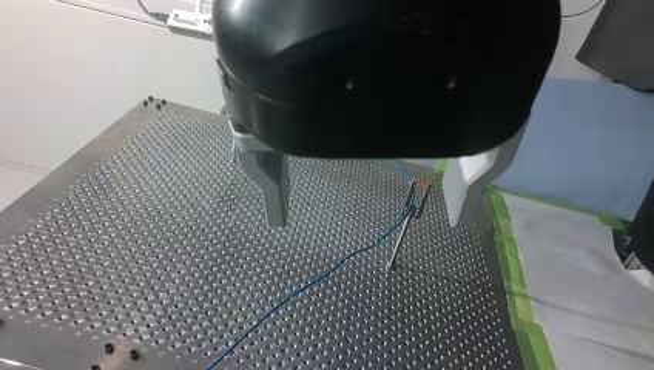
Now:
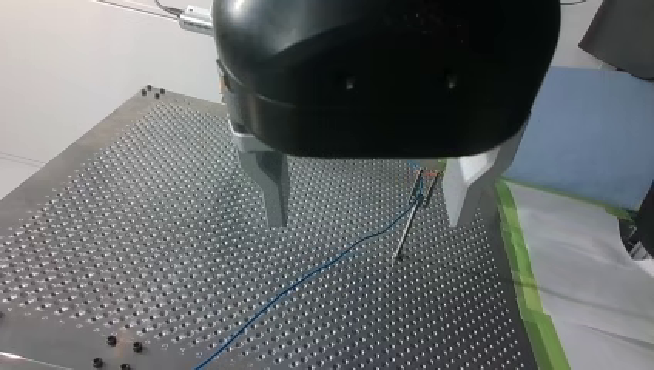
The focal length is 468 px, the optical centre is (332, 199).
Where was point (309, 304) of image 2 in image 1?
[303, 313]
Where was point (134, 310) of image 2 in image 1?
[132, 318]
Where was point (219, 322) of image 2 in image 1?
[215, 331]
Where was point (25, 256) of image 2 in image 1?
[27, 265]
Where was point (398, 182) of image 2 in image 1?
[394, 193]
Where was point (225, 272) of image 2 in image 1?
[222, 281]
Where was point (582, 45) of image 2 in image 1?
[579, 57]
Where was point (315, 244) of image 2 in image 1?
[310, 253]
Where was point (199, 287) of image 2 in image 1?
[196, 296]
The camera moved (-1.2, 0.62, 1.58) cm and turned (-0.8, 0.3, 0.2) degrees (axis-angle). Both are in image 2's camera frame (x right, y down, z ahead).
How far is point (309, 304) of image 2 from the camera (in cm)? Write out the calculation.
Match in image 1: (303, 313)
Lens distortion: small
With the camera's turn undone = (303, 313) rotated by (0.8, -0.3, -0.2) degrees = (301, 306)
Parallax in x = 301 - 309 = -8 px, too small to triangulate
Depth by eye ≈ 64.0 cm
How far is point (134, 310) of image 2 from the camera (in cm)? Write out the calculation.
Match in image 1: (132, 318)
Lens distortion: small
With the camera's turn undone = (132, 318) rotated by (0.8, -0.3, -0.2) degrees = (130, 312)
Parallax in x = 130 - 134 = -4 px, too small to triangulate
Depth by eye ≈ 57.0 cm
